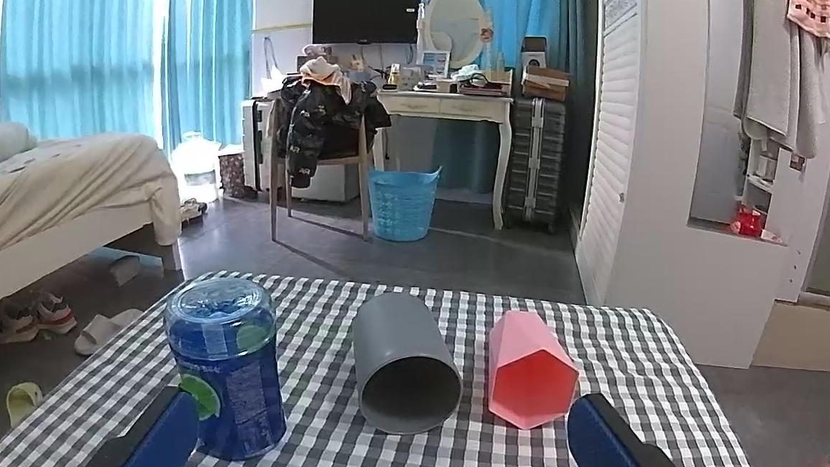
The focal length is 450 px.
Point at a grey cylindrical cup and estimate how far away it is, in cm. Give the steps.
Location: (404, 375)
Edge pixels: (400, 292), (413, 435)
Span in the image = √((413 − 400)² + (435 − 292)²) = 144 px
Real span ≈ 11.3 cm
Distance from the camera = focal length × real span / span in the image = 450 × 11.3 / 144 = 35.3 cm
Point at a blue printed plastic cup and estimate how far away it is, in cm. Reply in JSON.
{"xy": [231, 372], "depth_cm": 24.2}
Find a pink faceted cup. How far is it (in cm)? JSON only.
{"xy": [530, 375], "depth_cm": 29.5}
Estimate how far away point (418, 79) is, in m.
2.426
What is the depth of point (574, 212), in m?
2.218
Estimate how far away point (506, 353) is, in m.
0.307
